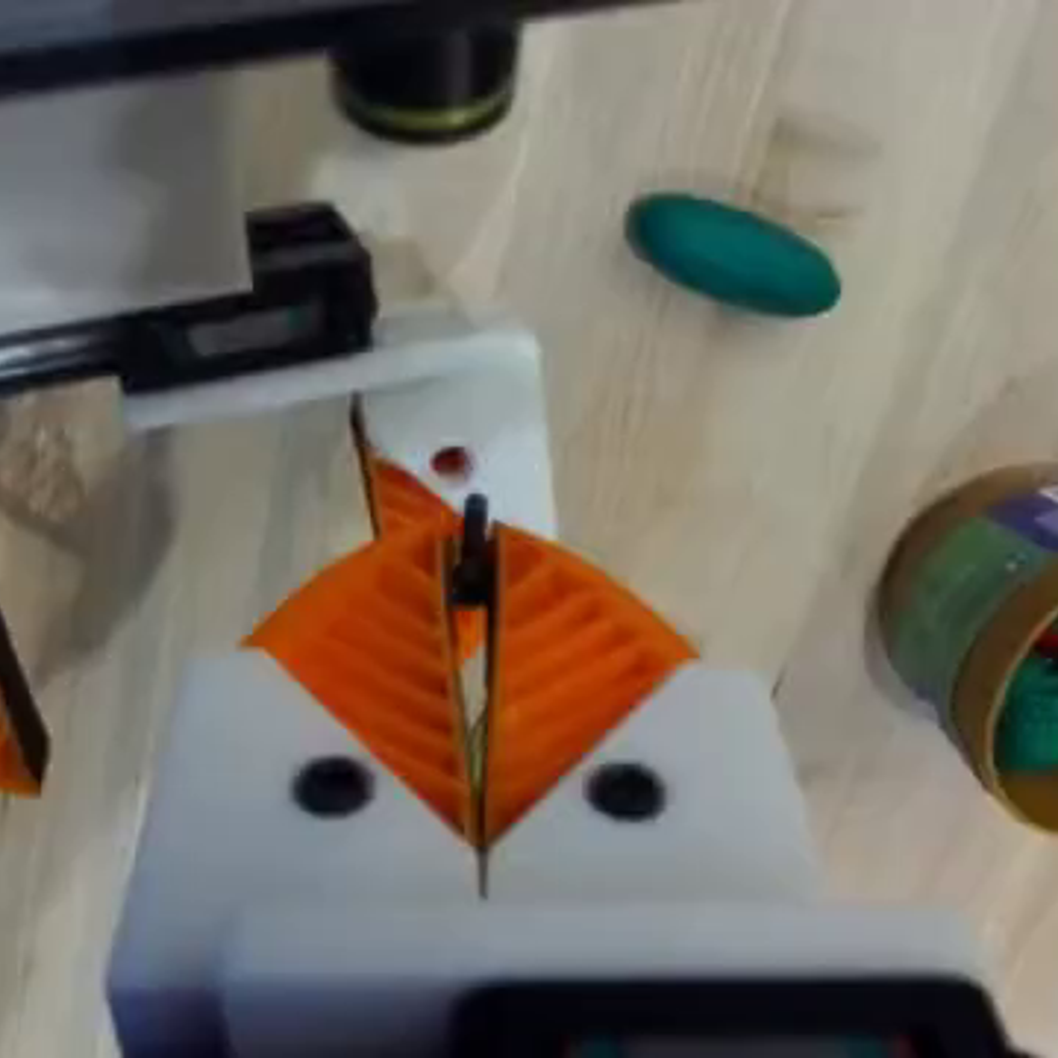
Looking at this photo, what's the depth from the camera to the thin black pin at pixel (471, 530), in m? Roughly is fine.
About 0.19 m from the camera.
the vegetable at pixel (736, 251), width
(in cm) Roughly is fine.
Best guess: 3 cm.
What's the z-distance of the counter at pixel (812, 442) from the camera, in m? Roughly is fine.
About 0.46 m from the camera.
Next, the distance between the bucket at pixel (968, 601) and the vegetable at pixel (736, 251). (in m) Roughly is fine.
Looks like 0.17 m.
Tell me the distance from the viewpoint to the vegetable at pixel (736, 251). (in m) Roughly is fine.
It's roughly 0.40 m from the lens.
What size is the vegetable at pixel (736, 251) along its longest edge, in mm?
That's around 89 mm.
